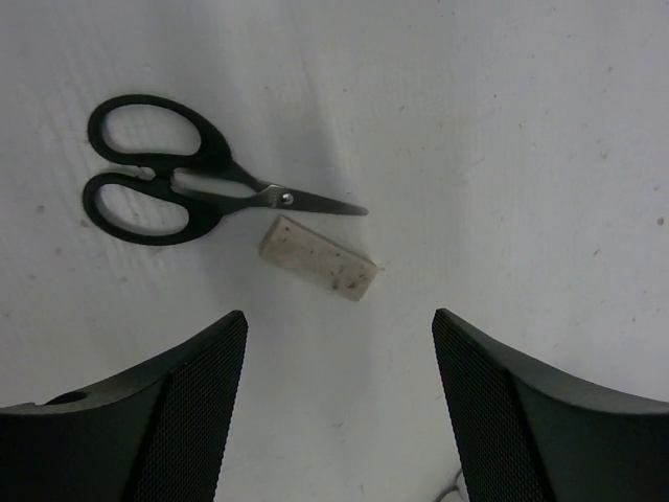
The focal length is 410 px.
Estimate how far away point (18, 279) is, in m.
0.17
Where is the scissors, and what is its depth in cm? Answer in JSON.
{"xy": [210, 178], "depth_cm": 16.7}
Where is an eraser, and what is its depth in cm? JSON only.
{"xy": [318, 257], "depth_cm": 18.7}
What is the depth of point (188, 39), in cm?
14.8
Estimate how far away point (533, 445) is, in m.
0.07
